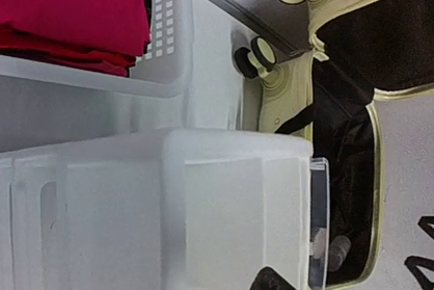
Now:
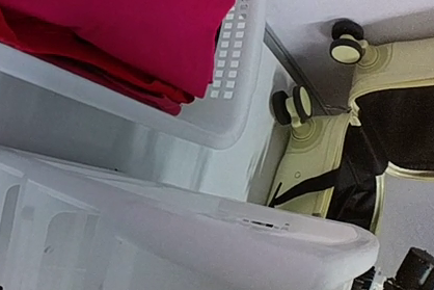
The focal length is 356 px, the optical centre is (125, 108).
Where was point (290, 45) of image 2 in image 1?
[241, 0]
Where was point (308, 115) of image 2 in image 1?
[273, 63]
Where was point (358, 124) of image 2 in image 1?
[326, 58]
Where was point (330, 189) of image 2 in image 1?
[310, 125]
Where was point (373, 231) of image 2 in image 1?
[378, 159]
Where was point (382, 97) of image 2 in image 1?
[340, 25]
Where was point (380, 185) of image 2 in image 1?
[373, 113]
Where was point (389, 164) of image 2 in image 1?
[376, 91]
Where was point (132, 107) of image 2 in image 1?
[72, 75]
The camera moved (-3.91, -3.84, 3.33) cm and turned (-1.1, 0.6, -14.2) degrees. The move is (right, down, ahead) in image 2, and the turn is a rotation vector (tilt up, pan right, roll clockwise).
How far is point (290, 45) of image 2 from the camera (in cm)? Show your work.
Same point in image 1: (241, 0)
Lens distortion: too large to triangulate
Depth ≈ 58.2 cm
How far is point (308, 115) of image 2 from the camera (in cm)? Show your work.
Same point in image 1: (273, 63)
Lens distortion: too large to triangulate
Depth ≈ 49.7 cm
